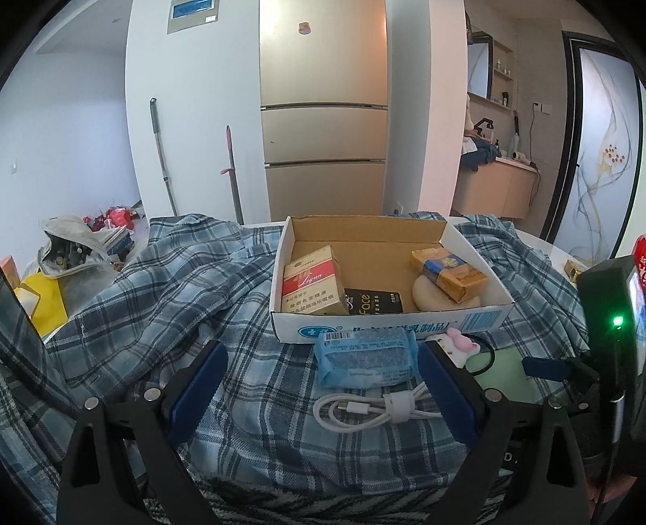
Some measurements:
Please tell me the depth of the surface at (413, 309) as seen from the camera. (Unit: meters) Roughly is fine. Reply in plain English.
Roughly 0.25 metres from the viewpoint.
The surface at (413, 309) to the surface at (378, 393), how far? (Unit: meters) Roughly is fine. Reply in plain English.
Straight line: 0.10 metres.
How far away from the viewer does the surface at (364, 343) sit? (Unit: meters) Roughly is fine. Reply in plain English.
Its depth is about 0.18 metres.
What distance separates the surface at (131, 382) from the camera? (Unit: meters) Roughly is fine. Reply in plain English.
I'd say 0.14 metres.
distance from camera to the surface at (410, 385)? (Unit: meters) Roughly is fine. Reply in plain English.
Looks like 0.18 metres.
